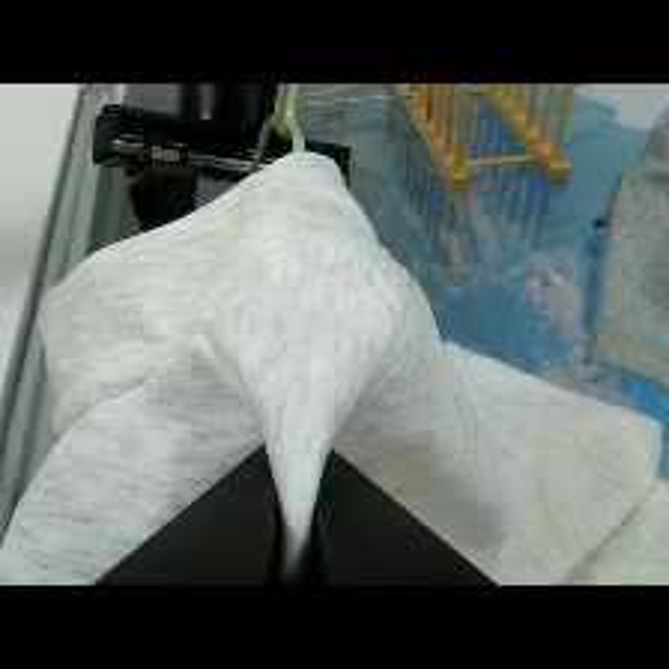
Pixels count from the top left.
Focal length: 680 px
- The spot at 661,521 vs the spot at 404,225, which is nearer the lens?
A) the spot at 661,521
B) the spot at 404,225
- A)
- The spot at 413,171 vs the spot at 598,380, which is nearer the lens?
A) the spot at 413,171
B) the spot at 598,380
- B)
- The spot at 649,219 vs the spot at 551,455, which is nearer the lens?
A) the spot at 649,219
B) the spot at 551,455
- B)
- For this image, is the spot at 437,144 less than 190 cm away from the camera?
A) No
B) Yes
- B)
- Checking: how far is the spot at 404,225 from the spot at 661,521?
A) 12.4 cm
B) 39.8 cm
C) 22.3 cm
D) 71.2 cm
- B)
